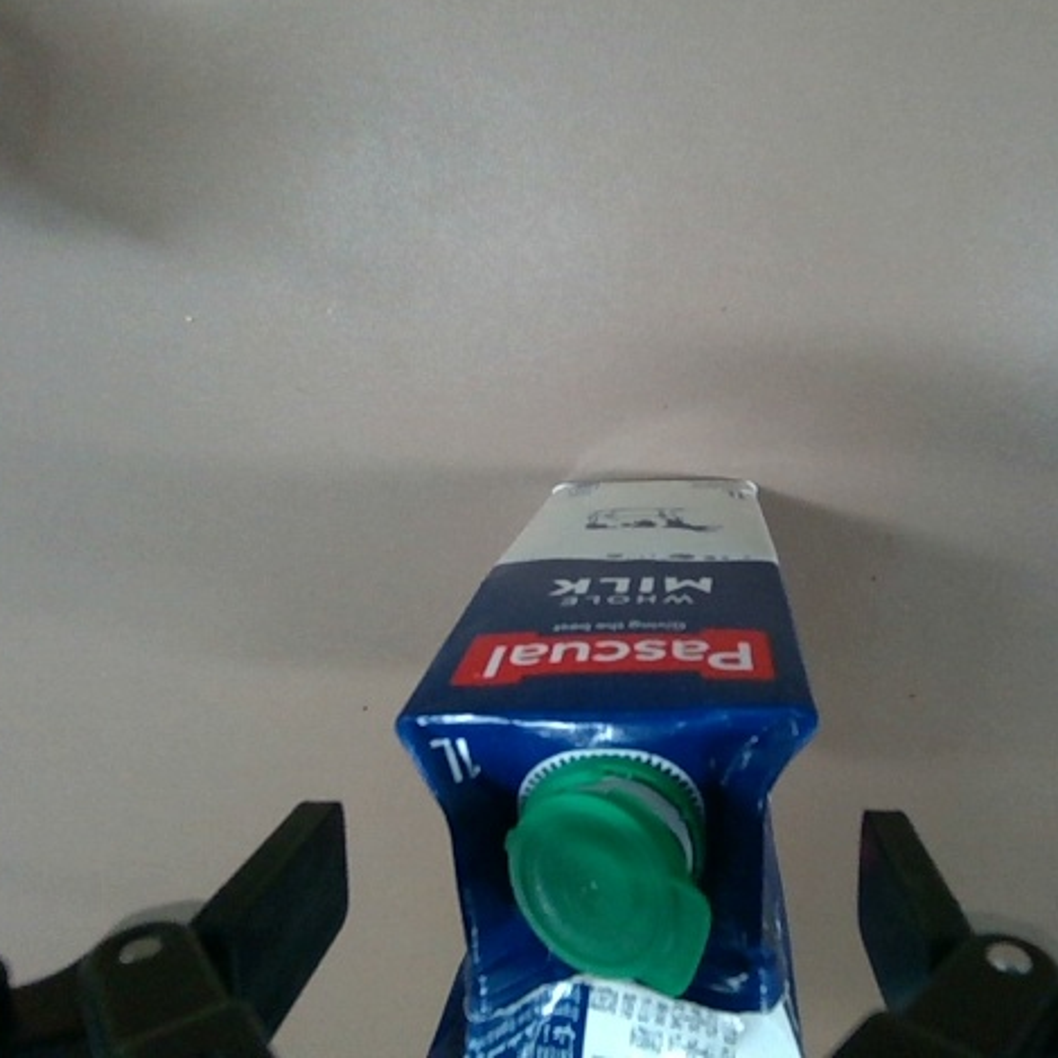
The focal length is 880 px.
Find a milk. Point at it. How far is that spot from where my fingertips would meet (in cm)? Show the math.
Where the fingertips would meet: at (604, 856), depth ≈ 16.4 cm
Milk: at (619, 677), depth ≈ 15.7 cm
Ahead = object depth - fingertip depth = 15.7 - 16.4 = -0.7 cm
Right of the fingertips ≈ 0.3 cm
Down from the fingertips ≈ -3.5 cm
Total distance = sqrt(ahead^2 + right^2 + down^2) = sqrt((-0.7)^2 + 0.3^2 + (-3.5)^2) = 3.6 cm
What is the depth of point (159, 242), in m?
0.309
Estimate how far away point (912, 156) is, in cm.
29.4
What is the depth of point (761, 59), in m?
0.288
